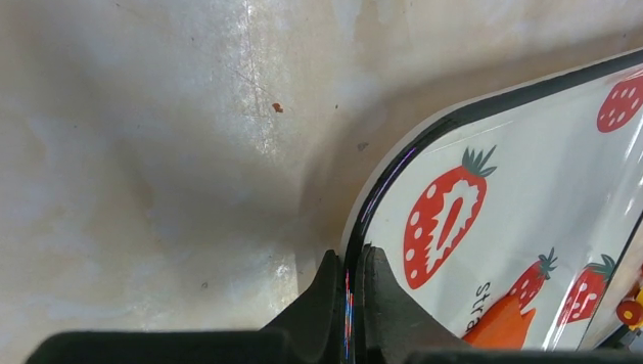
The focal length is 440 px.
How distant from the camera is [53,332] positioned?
0.113 meters

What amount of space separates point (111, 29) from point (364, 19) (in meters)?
0.061

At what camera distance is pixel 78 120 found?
3.71 inches

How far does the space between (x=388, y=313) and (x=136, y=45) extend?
0.076 m

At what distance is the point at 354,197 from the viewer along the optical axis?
0.491 feet

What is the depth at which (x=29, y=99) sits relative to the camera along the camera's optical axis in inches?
3.48

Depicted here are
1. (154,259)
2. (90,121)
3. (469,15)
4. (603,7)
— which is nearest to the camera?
(90,121)

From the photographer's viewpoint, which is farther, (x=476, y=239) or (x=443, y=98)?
(x=476, y=239)

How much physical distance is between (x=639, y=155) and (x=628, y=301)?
293mm

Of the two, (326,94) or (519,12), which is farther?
(519,12)

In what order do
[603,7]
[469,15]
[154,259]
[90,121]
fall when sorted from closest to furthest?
[90,121] → [154,259] → [469,15] → [603,7]

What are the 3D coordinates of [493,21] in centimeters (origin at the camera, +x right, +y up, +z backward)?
(5.8, 5.4, -14.6)

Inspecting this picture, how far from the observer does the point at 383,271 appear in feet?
0.411

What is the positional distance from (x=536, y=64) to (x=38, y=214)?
0.171 meters

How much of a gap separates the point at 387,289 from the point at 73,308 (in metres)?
0.078

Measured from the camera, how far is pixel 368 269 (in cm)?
12.4

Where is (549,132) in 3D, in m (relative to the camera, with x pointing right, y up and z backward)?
(0.106, 0.023, -0.197)

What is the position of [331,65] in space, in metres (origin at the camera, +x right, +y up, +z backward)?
(0.003, 0.031, -0.121)

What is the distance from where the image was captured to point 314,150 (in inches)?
5.17

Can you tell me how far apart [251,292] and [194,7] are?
8.7cm

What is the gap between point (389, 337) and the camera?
0.078 meters

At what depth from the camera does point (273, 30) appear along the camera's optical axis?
107 mm
